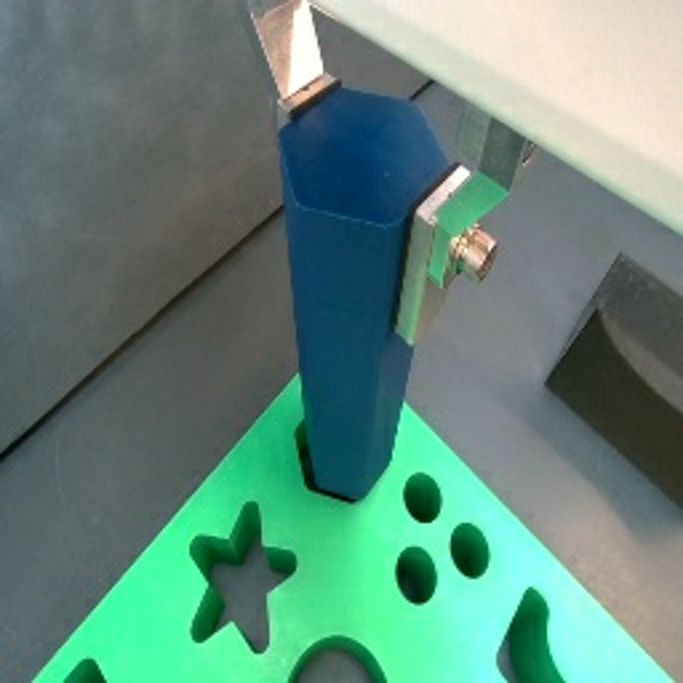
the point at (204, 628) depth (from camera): 22.0 centimetres
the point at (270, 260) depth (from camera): 36.9 centimetres
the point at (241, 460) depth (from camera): 24.0 centimetres
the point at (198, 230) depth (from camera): 34.3 centimetres
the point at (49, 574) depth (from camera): 25.5 centimetres
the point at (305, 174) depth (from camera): 11.7 centimetres
